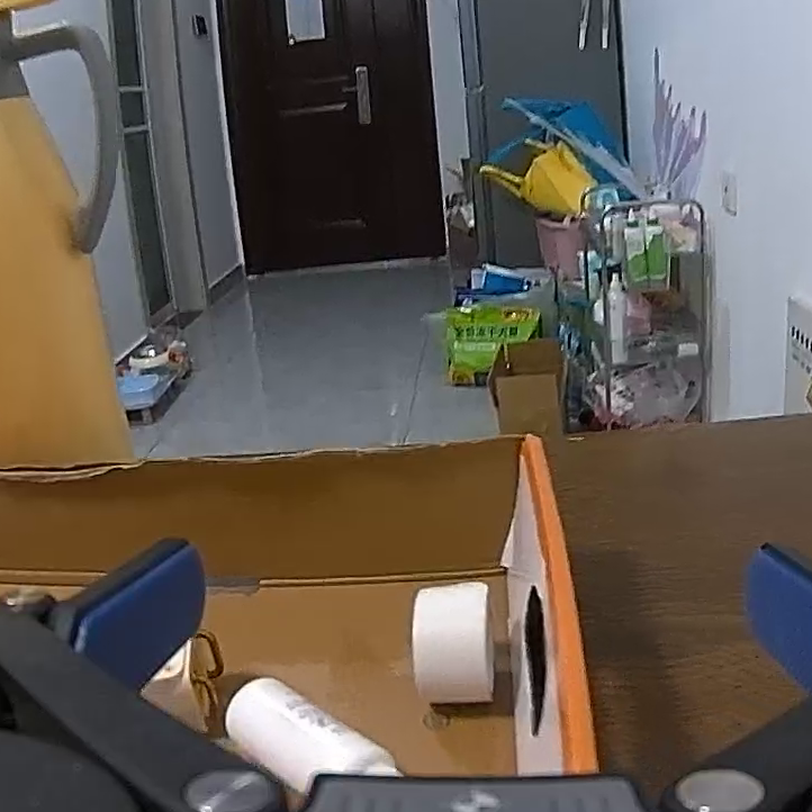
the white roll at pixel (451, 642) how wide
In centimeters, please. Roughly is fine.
3 cm
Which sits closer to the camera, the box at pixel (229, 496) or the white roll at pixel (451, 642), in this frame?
The white roll
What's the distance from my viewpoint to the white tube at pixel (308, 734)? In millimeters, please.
246 mm
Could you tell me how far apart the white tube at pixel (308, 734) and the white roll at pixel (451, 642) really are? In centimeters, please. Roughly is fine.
6 cm
